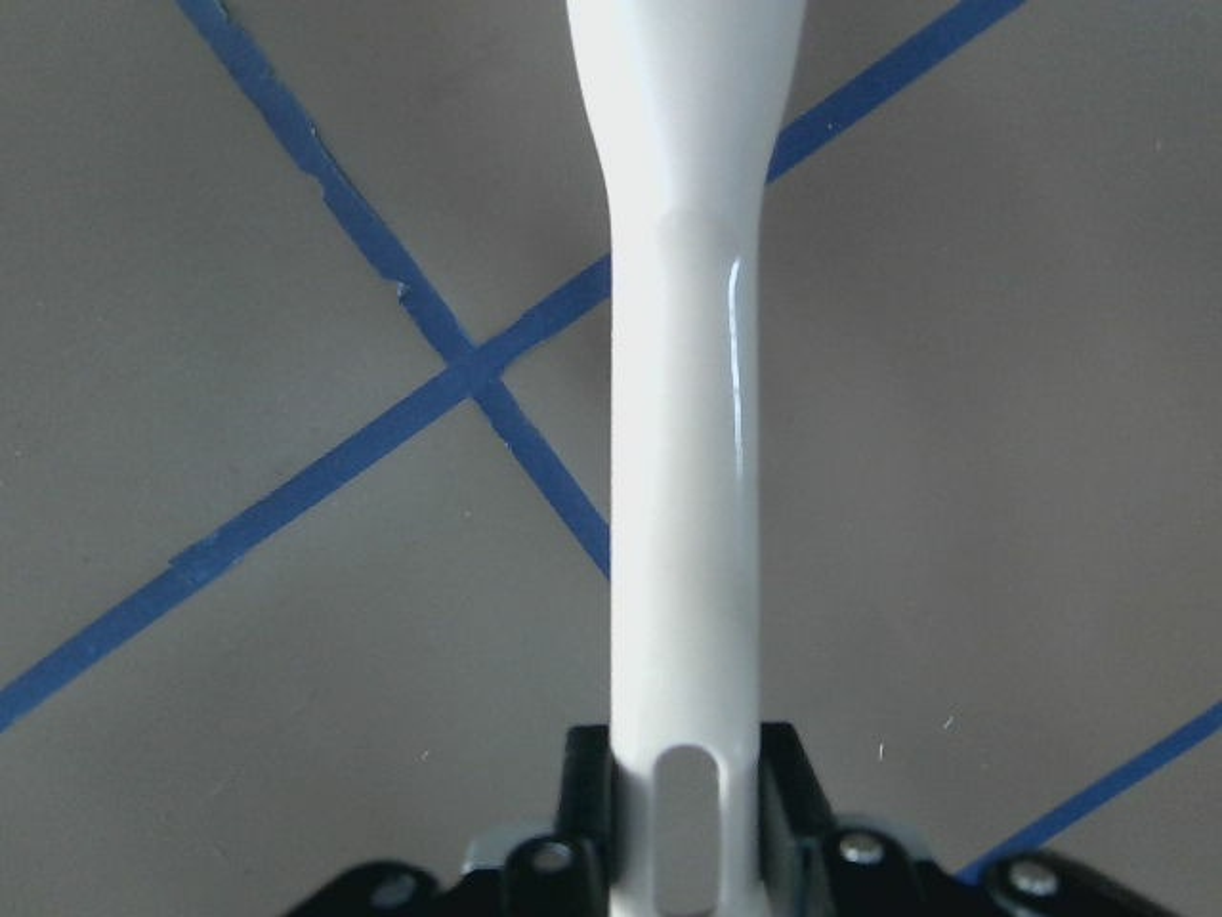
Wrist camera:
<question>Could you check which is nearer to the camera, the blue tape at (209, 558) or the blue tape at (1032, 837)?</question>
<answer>blue tape at (209, 558)</answer>
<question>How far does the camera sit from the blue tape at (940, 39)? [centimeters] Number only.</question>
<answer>24.0</answer>
